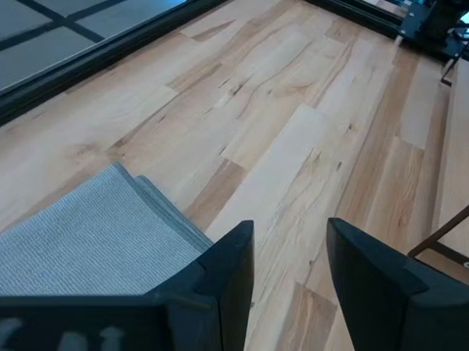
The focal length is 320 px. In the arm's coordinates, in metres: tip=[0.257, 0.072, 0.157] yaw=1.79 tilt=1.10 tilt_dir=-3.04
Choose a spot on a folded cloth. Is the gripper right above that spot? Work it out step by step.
Folded cloth: pixel (62, 242)
Going straight down, the gripper lands: below the picture
Gap right in the picture: about -0.127 m
Gap up in the picture: about 0.061 m
Picture right, in the arm's axes = (cos(yaw), sin(yaw)) = (cos(1.79), sin(1.79)) = (-0.217, 0.976)
Picture up, in the arm's axes = (-sin(yaw), cos(yaw)) = (-0.976, -0.217)
Move = gap right * picture right + gap up * picture up = -0.127 * (-0.217, 0.976) + 0.061 * (-0.976, -0.217) = (-0.032, -0.137) m
Goal = tip + move = (0.257, 0.072) + (-0.032, -0.137) = (0.225, -0.065) m
Distance to move = sqrt((-0.032)^2 + (-0.137)^2) = 0.141 m
Lined up (within 0.02 m)? 0.141 >= 0.02, so no
